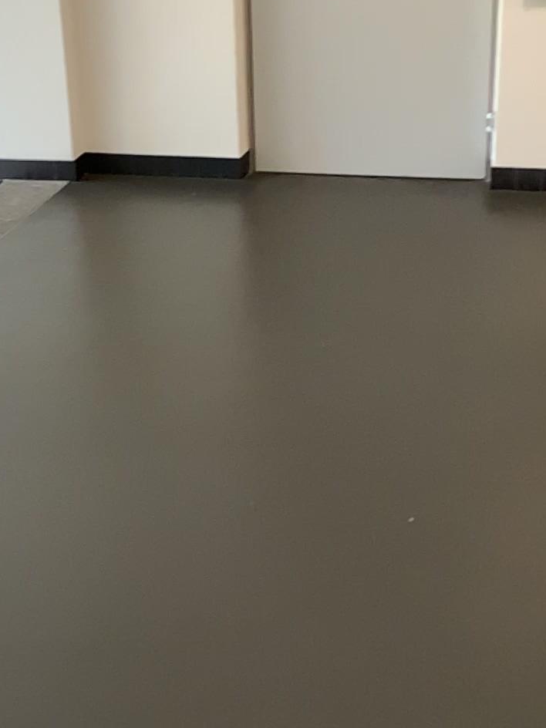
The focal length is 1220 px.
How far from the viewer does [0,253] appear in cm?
441

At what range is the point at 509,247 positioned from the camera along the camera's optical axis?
4309mm

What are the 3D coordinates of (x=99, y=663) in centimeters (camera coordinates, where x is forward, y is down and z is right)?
(238, 57, -33)

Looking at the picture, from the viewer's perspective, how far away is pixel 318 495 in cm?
291

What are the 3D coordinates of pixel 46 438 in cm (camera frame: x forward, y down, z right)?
(319, 19, -59)

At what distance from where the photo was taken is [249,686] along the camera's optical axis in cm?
232

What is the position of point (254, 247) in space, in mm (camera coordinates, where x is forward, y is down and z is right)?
(4384, -418, -63)

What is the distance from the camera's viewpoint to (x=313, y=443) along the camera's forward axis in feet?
10.3

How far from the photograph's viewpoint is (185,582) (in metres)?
2.61

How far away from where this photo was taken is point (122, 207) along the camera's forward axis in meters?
4.84

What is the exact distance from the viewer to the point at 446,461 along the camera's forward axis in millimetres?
3041

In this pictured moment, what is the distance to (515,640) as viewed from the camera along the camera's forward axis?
2429 mm
